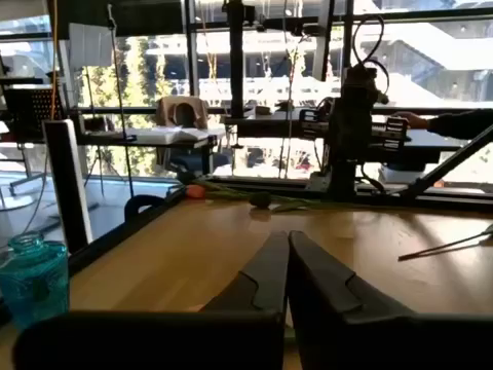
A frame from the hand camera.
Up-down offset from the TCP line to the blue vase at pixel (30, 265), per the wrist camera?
It's 13.7 cm down.
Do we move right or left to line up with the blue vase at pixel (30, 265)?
Left for the blue vase at pixel (30, 265).
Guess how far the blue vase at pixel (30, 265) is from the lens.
34.2 cm from the camera.
